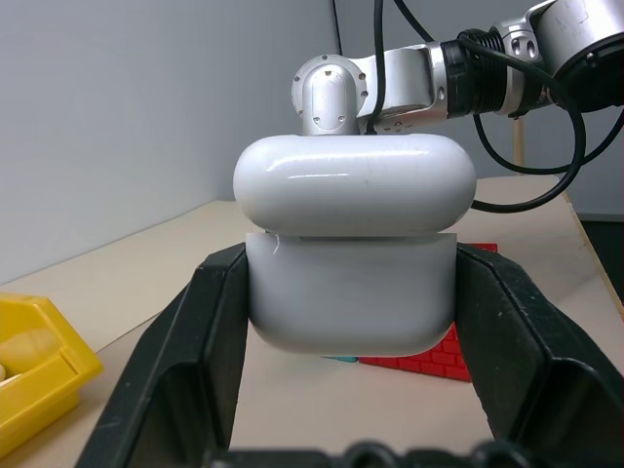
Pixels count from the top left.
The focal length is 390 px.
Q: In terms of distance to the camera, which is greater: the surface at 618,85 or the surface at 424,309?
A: the surface at 618,85
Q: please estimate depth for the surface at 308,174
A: 76 millimeters
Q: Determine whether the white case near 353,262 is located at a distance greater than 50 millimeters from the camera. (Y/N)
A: Y
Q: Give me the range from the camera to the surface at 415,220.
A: 78 millimeters
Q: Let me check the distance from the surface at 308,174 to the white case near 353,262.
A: 23 millimeters
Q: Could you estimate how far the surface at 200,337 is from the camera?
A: 63 millimeters
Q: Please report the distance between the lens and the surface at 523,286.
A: 71 millimeters
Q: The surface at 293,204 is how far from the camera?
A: 77 millimeters
